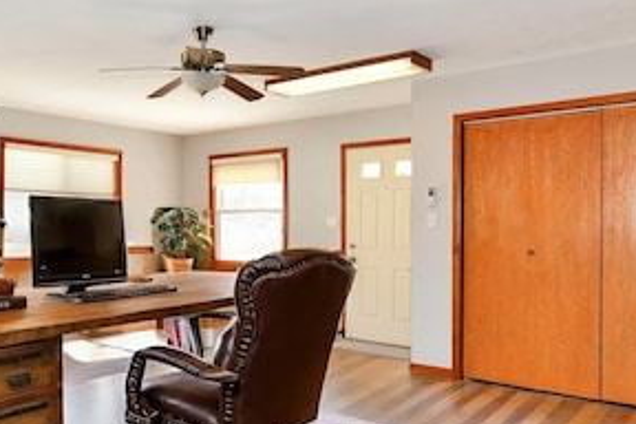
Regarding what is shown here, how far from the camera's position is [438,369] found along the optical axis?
5.00 m

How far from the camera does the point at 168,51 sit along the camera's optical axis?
4.03 meters

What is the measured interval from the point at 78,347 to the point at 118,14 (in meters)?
3.46

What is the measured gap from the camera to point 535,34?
409 centimetres

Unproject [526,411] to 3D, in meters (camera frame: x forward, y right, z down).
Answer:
(4.18, 1.28, 1.29)

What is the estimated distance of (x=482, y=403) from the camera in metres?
4.33

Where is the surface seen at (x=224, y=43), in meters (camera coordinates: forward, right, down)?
(3.87, -0.62, -1.07)

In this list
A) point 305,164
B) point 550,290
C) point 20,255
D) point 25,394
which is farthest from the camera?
point 305,164

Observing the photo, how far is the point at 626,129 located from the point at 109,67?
11.5ft

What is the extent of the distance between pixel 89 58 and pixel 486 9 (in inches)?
99.2

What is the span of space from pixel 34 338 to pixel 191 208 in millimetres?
5623

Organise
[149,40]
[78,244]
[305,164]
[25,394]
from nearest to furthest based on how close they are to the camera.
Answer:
1. [25,394]
2. [78,244]
3. [149,40]
4. [305,164]

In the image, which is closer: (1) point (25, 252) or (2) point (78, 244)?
(2) point (78, 244)

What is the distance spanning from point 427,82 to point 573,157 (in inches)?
46.9

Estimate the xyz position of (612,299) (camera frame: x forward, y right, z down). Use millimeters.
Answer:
(4438, 1866, 587)

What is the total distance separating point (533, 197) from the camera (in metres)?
4.70

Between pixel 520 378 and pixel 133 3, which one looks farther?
pixel 520 378

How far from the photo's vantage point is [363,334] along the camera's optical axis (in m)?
6.41

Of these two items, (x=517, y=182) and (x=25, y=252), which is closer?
(x=517, y=182)

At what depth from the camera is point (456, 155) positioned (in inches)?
194

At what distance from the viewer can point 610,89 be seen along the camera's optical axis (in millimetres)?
4445

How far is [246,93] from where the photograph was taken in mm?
3666

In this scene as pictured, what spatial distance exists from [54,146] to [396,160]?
11.4 feet
